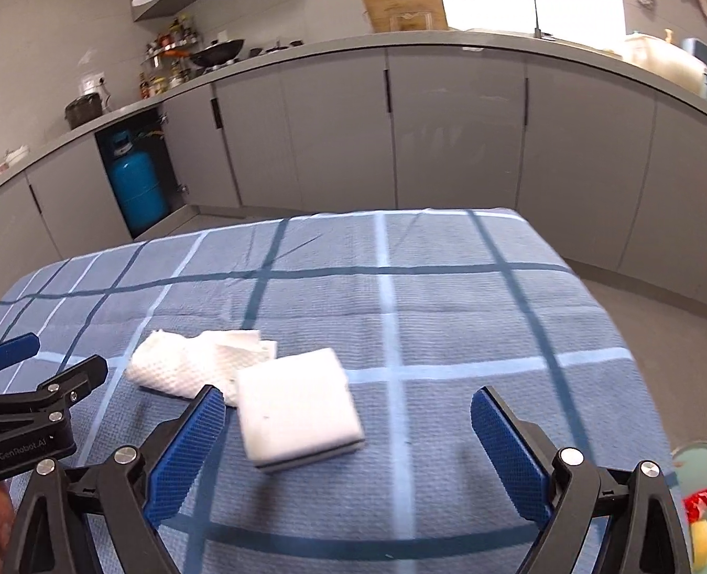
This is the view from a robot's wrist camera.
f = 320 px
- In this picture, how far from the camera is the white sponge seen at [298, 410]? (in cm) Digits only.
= 14.6
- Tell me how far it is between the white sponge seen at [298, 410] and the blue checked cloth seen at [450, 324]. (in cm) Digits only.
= 12.2
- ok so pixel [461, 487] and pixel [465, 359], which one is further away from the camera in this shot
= pixel [465, 359]
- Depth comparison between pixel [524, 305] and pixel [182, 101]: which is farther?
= pixel [182, 101]
